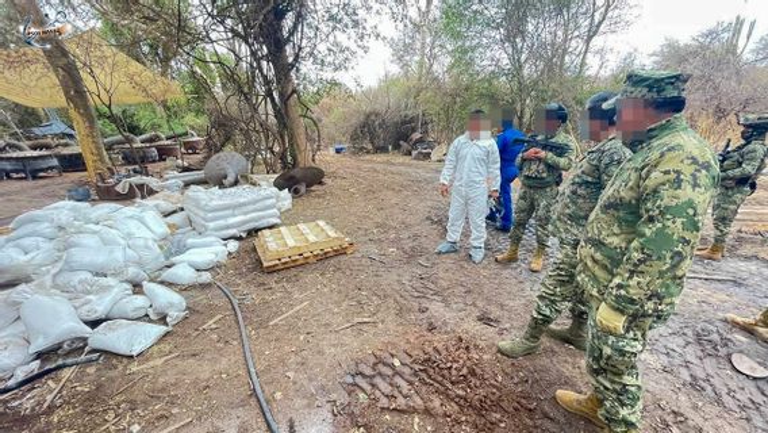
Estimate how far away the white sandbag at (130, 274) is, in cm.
295.3
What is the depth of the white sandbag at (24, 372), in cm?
203.5
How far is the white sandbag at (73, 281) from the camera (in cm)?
259.0
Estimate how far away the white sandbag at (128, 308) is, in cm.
252.0
